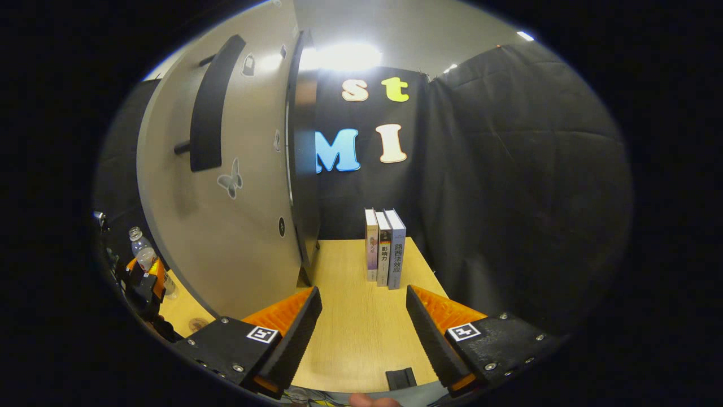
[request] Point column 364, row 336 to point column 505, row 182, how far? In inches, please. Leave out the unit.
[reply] 30.5
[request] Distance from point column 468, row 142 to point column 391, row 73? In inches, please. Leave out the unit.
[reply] 34.7
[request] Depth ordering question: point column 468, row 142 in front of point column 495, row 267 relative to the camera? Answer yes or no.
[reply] no
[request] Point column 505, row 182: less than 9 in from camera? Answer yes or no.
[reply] no
